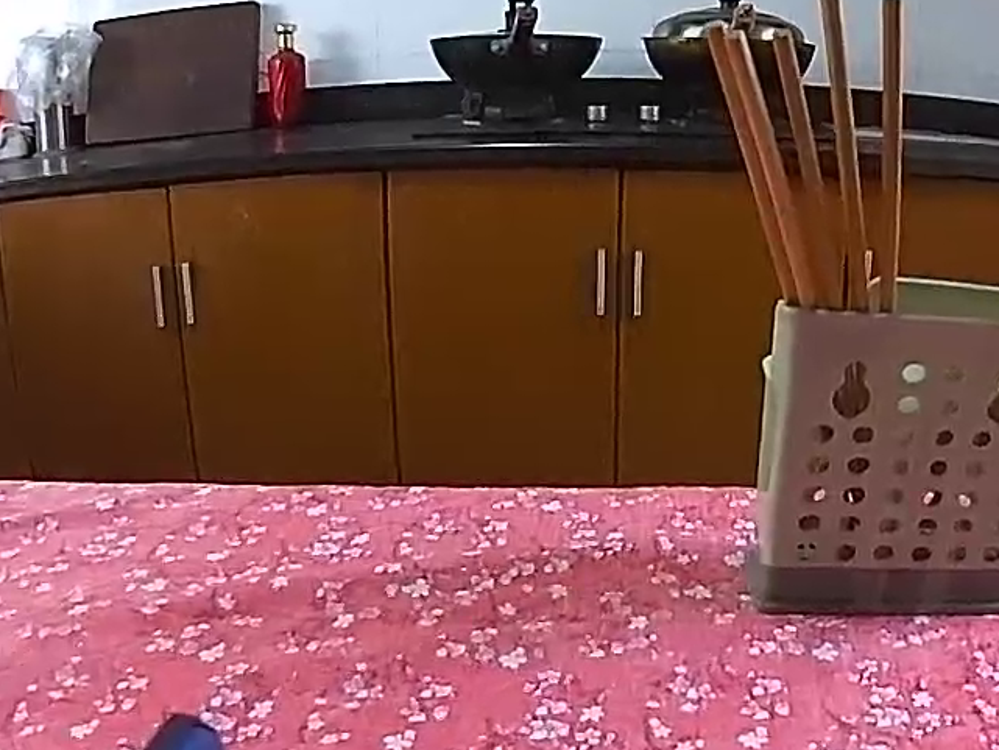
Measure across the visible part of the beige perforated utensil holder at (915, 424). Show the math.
True size ≈ 15.6 cm
Edge pixels: (900, 614), (928, 283)
Size in the image = √((928 − 900)² + (614 − 283)²) = 332 px
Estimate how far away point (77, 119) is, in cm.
185.8
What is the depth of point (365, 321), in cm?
155.9
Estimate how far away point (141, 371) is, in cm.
156.3
